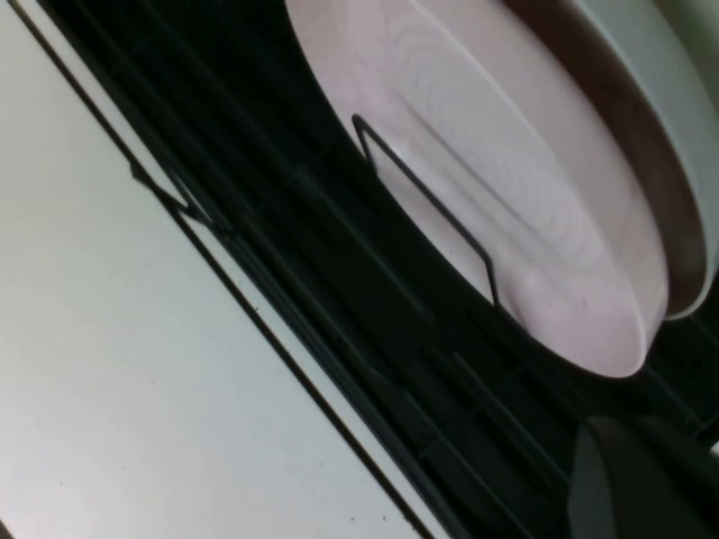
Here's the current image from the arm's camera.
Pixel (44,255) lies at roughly 39.8 cm from the camera.
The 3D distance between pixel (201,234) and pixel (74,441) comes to 13.6 cm.
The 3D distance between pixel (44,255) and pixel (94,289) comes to 3.8 cm.
